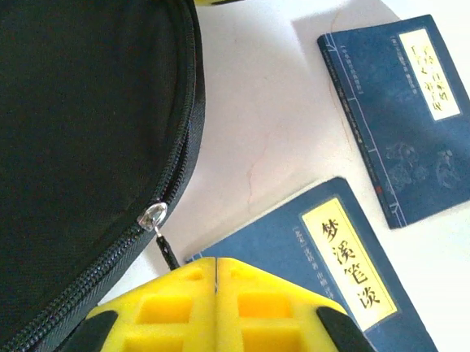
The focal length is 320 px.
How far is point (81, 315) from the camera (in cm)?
12.9
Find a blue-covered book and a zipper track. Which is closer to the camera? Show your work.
Blue-covered book: at (403, 96), depth ≈ 30.2 cm
Zipper track: at (58, 309), depth ≈ 11.7 cm
Comparison: 11.7 < 30.2
Answer: zipper track
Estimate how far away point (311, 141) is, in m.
0.271
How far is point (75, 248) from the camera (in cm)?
17.3
